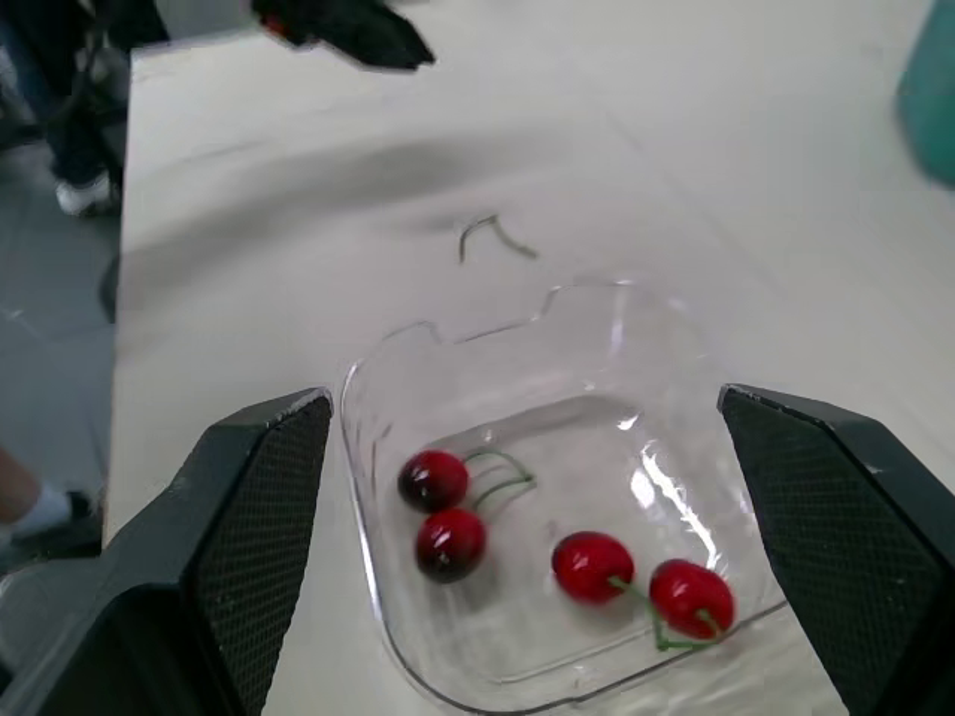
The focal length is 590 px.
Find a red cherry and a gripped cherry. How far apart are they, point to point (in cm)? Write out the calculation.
Red cherry: at (588, 558), depth ≈ 23.0 cm
Gripped cherry: at (452, 536), depth ≈ 23.7 cm
Difference across the image ≈ 5.4 cm
Depth difference = 23.7 - 23.0 = 0.7 cm
Straight-line distance = √(difference across the image² + depth difference²) = √(5.4² + 0.7²) = 5.4 cm
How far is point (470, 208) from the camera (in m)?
0.425
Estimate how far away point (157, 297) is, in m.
0.387
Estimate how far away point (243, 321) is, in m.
0.365
